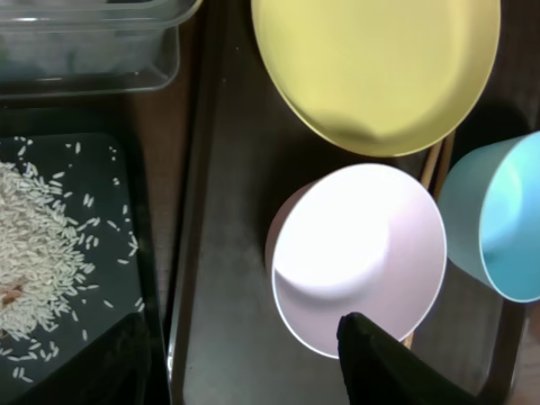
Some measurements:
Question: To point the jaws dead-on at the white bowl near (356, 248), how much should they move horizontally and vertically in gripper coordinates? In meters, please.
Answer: Right: 0.085 meters; down: 0.077 meters.

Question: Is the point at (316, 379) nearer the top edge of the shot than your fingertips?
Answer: No.

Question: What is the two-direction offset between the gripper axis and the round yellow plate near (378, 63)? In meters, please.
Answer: Right: 0.097 meters; up: 0.048 meters.

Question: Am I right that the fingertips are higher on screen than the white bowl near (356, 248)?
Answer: No.

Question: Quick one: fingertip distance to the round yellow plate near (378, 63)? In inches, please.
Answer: Approximately 9.1 inches.

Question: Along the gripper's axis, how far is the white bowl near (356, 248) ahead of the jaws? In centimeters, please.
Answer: Approximately 15.9 centimeters.

